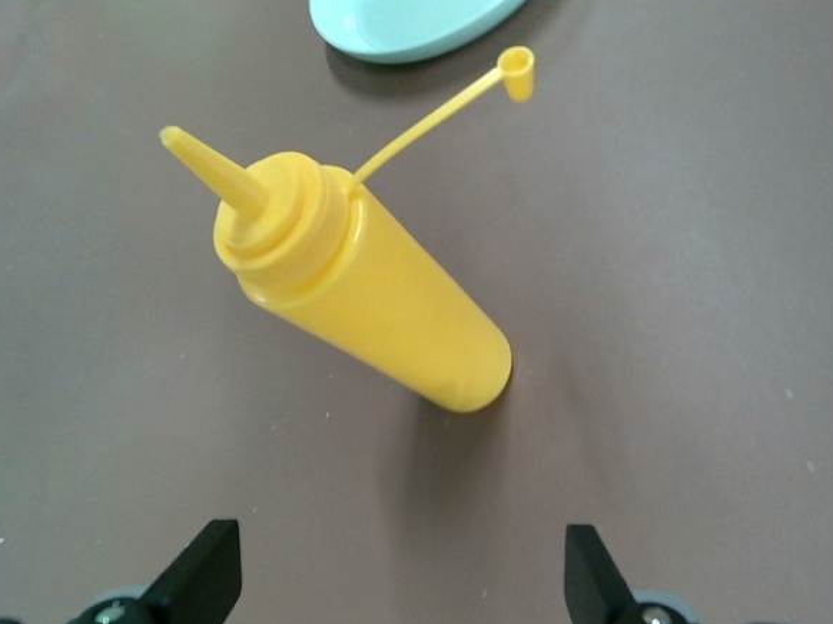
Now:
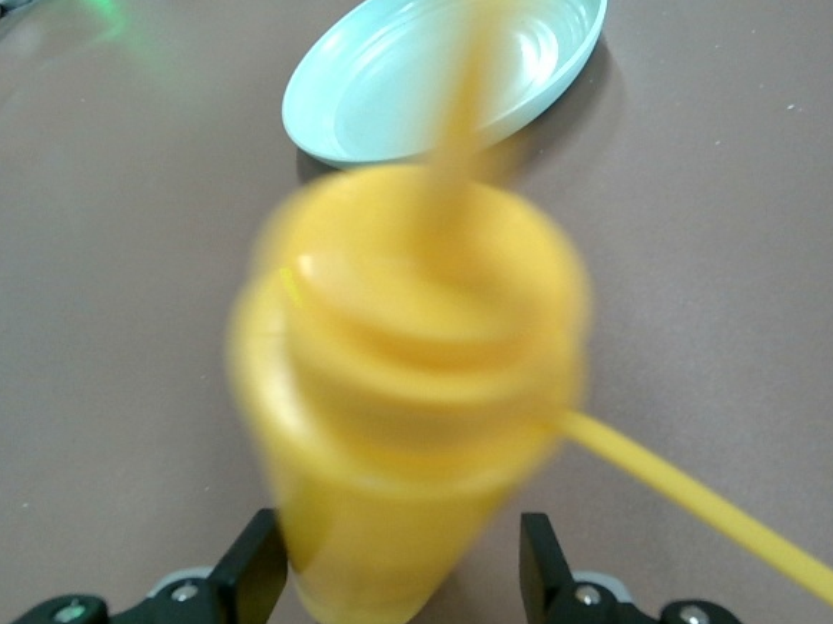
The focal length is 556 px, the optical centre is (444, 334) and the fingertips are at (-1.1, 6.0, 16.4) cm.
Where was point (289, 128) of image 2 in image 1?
[318, 25]
